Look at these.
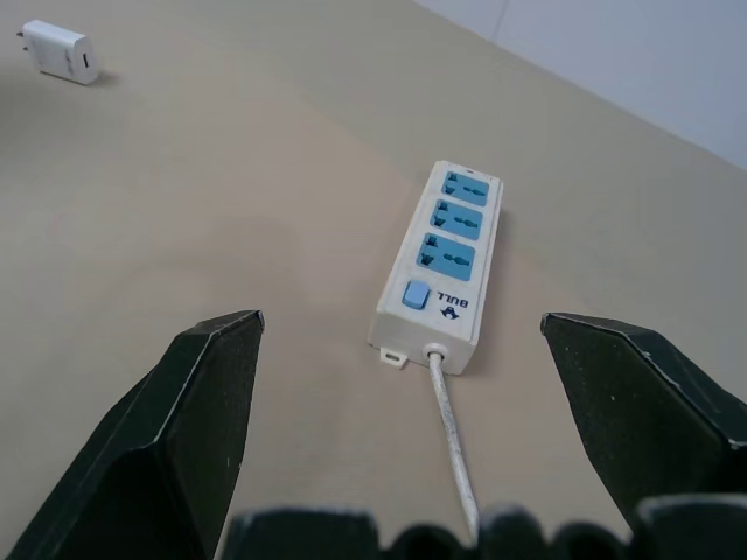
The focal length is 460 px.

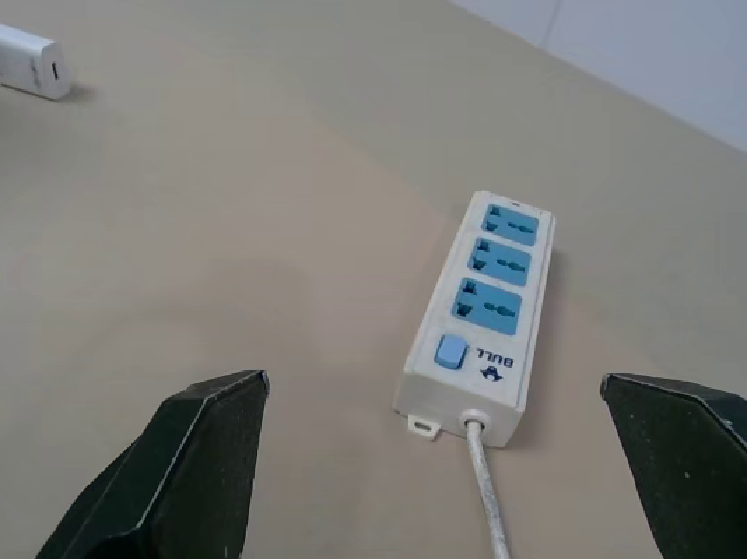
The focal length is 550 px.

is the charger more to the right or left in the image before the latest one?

Left.

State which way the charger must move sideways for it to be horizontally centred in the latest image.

Right.

